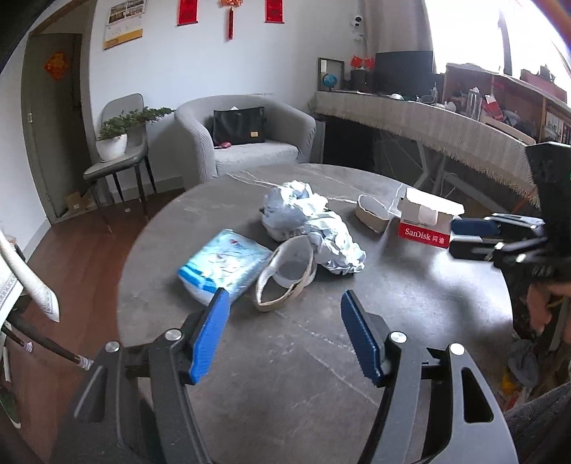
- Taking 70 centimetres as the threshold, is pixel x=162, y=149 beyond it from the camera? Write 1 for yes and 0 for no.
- 1
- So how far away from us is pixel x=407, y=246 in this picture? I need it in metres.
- 0.228 metres.
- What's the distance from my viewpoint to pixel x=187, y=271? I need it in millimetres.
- It's 171 millimetres away.
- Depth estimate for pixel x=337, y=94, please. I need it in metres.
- Close to 1.213 metres.
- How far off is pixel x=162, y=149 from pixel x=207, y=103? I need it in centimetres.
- Close to 49.5 centimetres.
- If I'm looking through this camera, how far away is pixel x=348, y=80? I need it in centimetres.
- Close to 141.4 centimetres.
